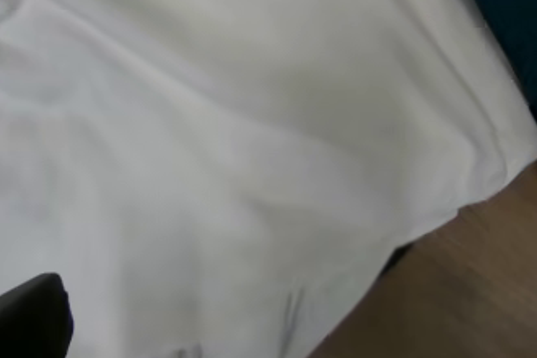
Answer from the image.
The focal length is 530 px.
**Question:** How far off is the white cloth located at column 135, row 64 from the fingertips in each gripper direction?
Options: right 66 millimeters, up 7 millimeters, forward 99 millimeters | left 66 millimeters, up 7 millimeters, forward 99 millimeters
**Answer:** left 66 millimeters, up 7 millimeters, forward 99 millimeters

